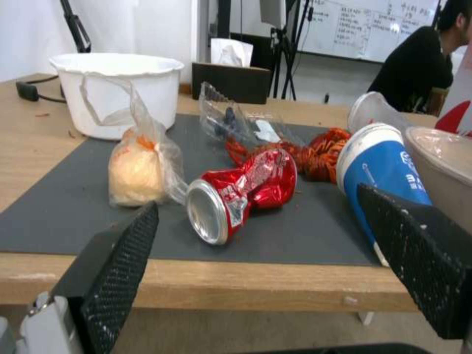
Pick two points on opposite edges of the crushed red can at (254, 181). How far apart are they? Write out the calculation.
True size ≈ 13.1 cm
Edge pixels: (192, 224), (291, 157)
Apparent size = √((291 − 192)² + (224 − 157)²) = 120 px
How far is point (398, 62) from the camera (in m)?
1.630
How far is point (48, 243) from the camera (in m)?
0.229
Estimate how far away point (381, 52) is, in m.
2.482
